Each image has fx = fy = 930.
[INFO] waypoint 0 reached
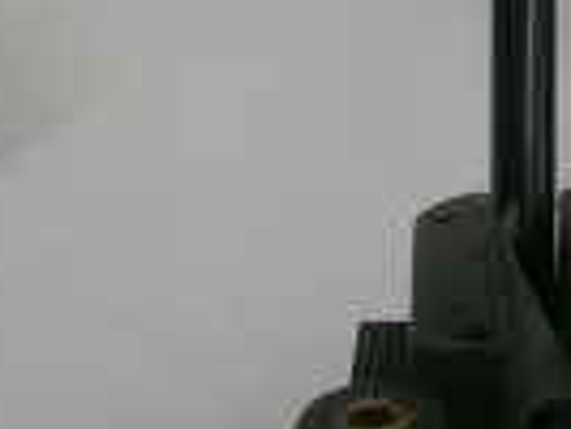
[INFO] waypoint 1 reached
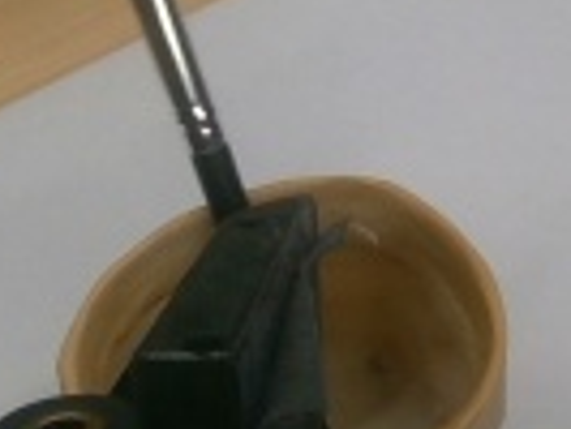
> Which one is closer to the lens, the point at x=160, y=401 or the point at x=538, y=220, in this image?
The point at x=160, y=401
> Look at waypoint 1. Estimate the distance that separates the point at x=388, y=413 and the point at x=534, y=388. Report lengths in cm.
Approx. 3.9 cm
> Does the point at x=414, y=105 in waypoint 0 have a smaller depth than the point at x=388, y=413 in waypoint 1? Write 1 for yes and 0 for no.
0
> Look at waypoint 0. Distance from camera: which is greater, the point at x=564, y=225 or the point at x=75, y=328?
The point at x=75, y=328
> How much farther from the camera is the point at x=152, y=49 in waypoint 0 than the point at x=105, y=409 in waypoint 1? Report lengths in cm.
21.8 cm
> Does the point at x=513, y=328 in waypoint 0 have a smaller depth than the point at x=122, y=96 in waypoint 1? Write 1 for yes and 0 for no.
1
